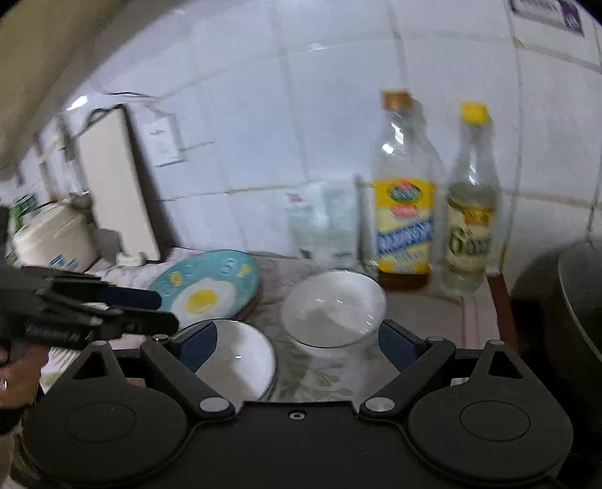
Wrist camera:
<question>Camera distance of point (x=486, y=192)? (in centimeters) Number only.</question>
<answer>26</answer>
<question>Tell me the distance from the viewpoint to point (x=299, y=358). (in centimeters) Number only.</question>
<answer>32</answer>
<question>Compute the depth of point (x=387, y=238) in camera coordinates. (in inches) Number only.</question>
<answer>13</answer>
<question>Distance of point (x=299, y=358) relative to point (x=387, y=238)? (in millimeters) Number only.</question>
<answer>182</answer>
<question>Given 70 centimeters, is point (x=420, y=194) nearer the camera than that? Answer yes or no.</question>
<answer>yes</answer>
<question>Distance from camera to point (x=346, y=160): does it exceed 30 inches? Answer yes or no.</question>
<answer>no</answer>
